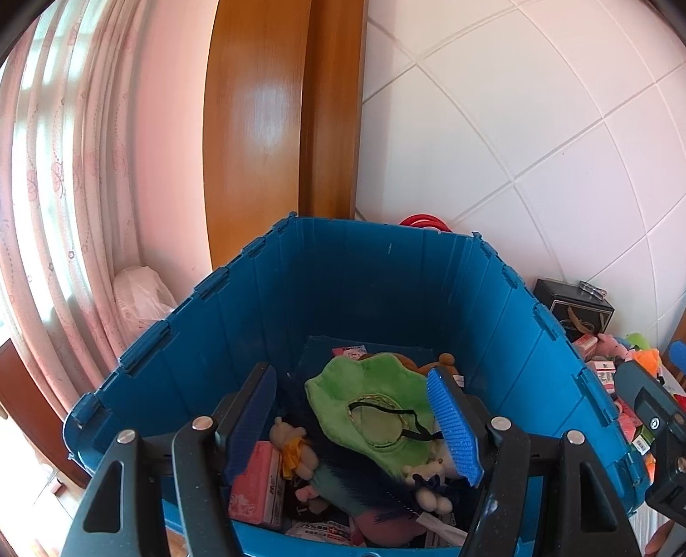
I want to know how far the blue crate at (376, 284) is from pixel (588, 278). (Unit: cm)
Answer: About 71.8 cm.
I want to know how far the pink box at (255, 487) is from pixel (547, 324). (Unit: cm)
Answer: About 38.6 cm.
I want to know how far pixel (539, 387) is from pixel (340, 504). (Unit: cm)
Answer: About 26.2 cm.
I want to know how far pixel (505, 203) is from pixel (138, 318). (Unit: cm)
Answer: About 126.7 cm.
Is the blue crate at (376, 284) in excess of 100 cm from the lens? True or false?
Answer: False.
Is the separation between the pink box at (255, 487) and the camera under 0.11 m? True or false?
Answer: False.
